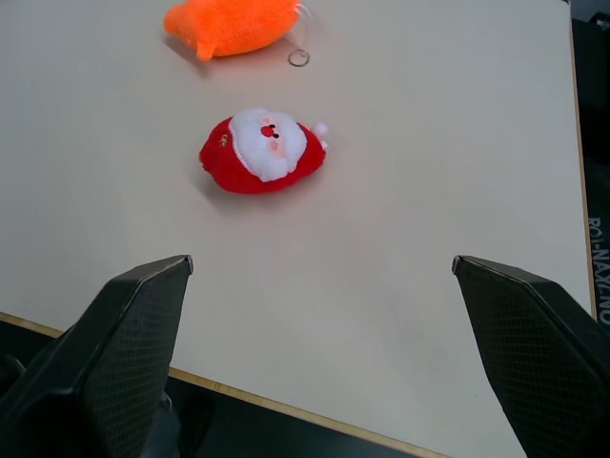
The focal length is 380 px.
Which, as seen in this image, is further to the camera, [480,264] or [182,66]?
[182,66]

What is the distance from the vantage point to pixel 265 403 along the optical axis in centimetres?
20.9

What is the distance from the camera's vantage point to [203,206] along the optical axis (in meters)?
0.265

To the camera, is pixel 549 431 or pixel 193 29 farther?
pixel 193 29

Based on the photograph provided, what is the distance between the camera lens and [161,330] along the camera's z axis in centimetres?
8.0

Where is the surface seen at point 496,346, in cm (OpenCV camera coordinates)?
(4.3, 2.6, 8.1)

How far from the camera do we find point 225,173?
23.1cm

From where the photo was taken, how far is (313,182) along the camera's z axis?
275mm

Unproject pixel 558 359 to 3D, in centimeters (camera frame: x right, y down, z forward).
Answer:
(4.3, 2.2, 6.2)

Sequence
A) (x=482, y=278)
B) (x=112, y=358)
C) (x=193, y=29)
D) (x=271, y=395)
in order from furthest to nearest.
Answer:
1. (x=193, y=29)
2. (x=271, y=395)
3. (x=482, y=278)
4. (x=112, y=358)

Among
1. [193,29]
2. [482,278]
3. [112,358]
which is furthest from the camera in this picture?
[193,29]

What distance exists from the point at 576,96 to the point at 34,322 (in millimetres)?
460

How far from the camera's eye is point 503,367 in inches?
3.05

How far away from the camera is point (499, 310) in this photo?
79mm

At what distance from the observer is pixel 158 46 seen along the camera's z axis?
0.351 metres

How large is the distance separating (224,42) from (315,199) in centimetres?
15.2

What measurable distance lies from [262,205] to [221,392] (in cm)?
12.3

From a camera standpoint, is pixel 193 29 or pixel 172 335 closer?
pixel 172 335

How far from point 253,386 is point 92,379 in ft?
0.553

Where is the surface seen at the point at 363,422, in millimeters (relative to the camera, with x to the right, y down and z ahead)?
(34, 102, 197)

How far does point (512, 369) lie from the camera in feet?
0.244

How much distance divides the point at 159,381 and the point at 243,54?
32.8 centimetres
